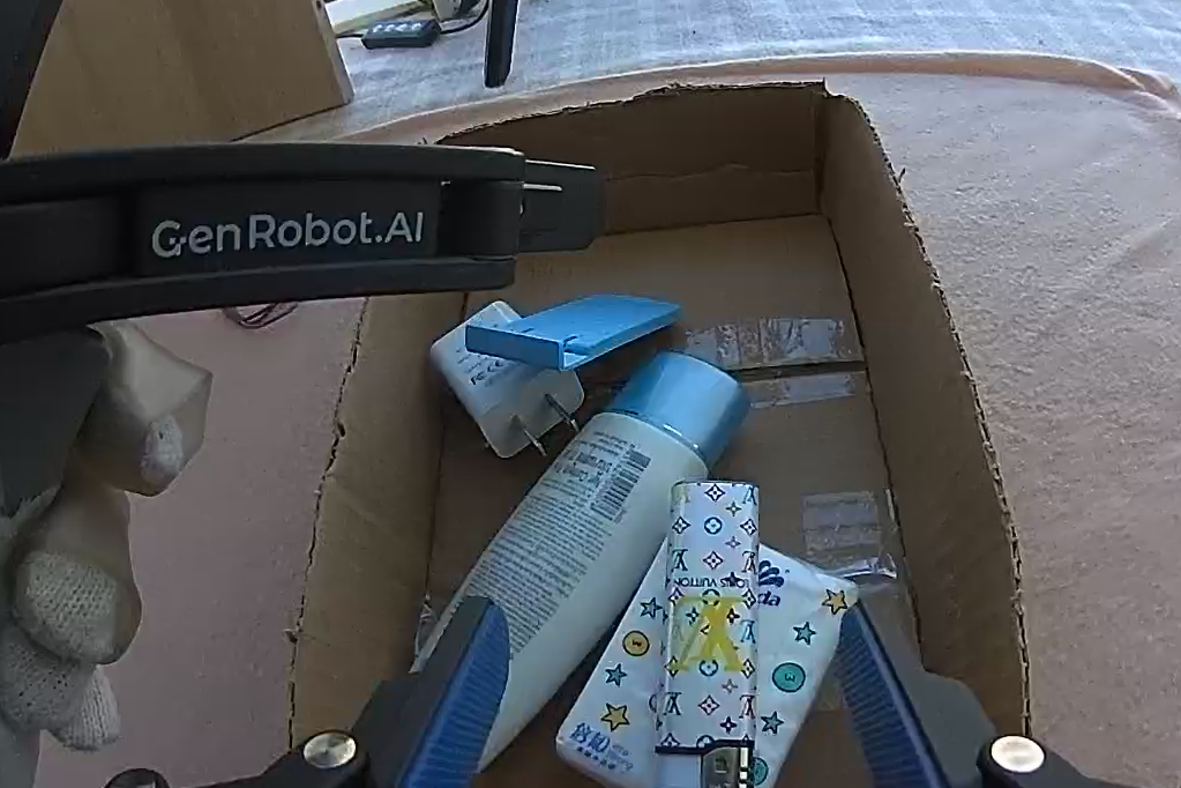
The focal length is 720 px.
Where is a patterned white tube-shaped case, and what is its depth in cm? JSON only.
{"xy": [702, 729], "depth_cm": 15.3}
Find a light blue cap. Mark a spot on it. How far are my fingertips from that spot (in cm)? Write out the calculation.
Where the fingertips would meet: pixel (676, 625), depth ≈ 12.9 cm
Light blue cap: pixel (682, 395), depth ≈ 21.5 cm
Forward = object depth - fingertip depth = 21.5 - 12.9 = 8.6 cm
Right of the fingertips ≈ 0.3 cm
Down from the fingertips ≈ -4.7 cm
Distance = sqrt(forward^2 + right^2 + down^2) = sqrt(8.6^2 + 0.3^2 + (-4.7)^2) = 9.8 cm
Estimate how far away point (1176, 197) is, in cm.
28.3
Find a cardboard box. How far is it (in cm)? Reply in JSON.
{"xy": [754, 202], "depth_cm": 28.4}
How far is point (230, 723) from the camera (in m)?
0.207
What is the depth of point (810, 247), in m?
0.277
